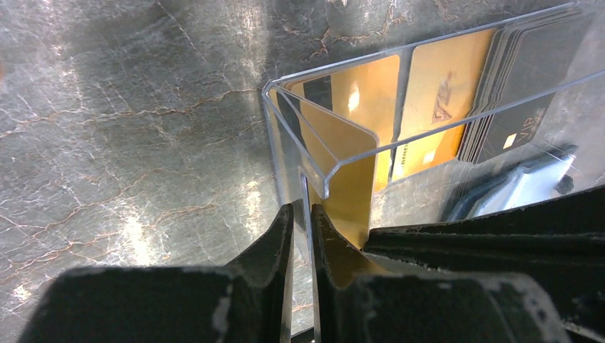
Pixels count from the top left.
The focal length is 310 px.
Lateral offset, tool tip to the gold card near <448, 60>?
right by 77 millimetres

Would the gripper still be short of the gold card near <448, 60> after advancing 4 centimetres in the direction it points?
yes

